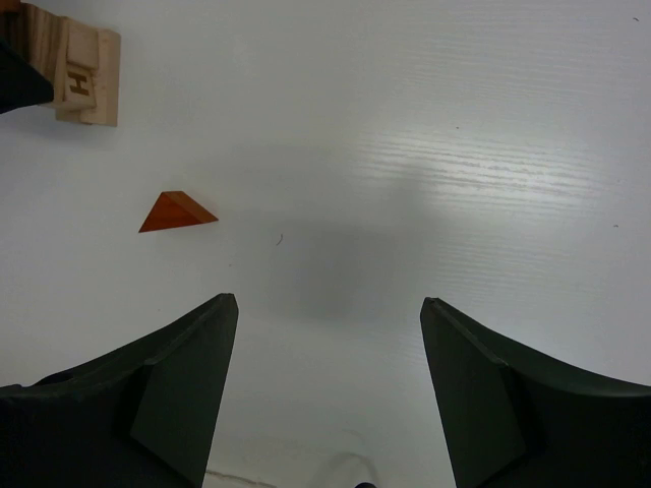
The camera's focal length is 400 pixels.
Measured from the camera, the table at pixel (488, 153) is 29 centimetres away.
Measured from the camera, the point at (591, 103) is 27 centimetres away.
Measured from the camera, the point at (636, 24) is 26 centimetres away.
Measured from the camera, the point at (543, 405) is 6 centimetres away.
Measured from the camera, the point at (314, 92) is 31 centimetres away.
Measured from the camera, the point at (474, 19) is 28 centimetres away.
